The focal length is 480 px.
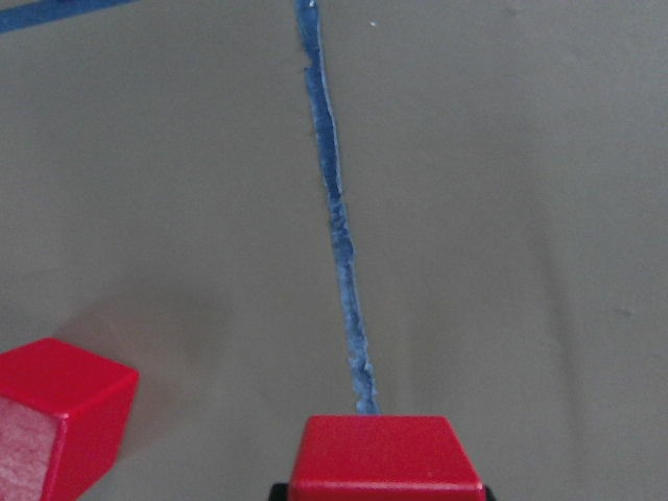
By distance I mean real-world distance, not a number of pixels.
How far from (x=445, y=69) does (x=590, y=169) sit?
2.75 inches

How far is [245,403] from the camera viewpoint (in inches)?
8.50

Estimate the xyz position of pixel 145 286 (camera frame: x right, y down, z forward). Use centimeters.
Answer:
(-8.6, 1.7, 21.8)

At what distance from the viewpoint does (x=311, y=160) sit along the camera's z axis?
0.670 feet

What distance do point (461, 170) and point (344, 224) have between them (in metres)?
0.05

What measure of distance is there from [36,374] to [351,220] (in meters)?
0.14

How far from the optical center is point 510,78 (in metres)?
0.19

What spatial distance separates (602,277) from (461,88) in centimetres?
9.4

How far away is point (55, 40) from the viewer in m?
0.21

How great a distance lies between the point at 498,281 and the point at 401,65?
9.7cm

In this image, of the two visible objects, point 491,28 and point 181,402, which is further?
point 181,402

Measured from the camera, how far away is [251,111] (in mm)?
206

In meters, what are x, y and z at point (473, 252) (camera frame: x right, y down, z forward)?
(0.057, 0.001, 0.199)

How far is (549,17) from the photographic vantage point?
0.617 ft

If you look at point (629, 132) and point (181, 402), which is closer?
point (629, 132)

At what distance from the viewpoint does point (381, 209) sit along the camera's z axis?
0.20 m

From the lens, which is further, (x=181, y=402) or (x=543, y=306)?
(x=181, y=402)

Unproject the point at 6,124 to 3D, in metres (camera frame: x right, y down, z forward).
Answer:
(-0.152, -0.057, 0.222)

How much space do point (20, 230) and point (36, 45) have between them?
0.277 ft

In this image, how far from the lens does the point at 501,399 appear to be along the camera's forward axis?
0.20m

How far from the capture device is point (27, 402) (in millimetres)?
174
